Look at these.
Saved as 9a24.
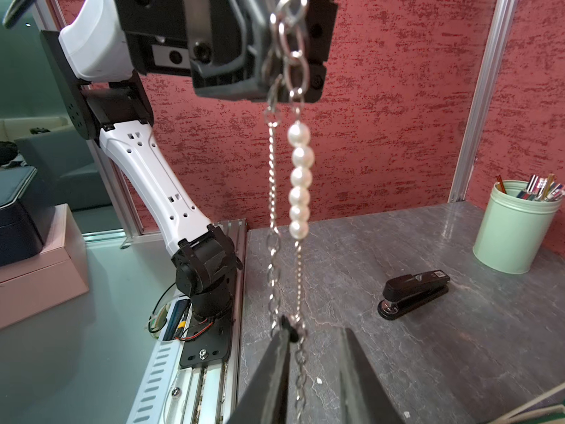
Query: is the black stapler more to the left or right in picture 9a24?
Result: right
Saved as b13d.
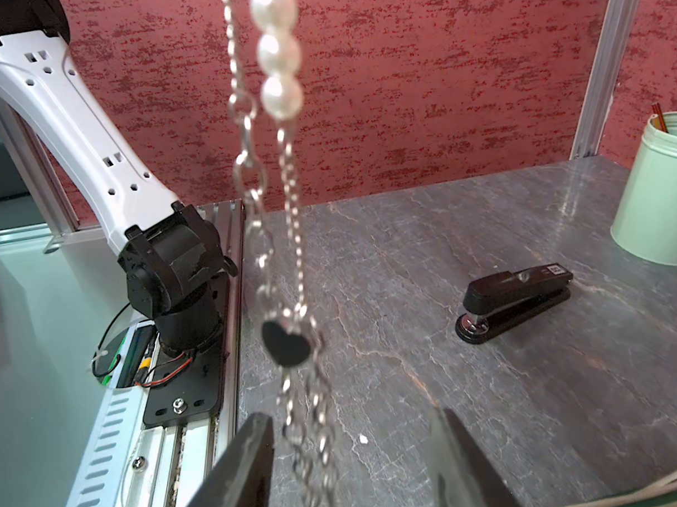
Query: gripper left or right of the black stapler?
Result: left
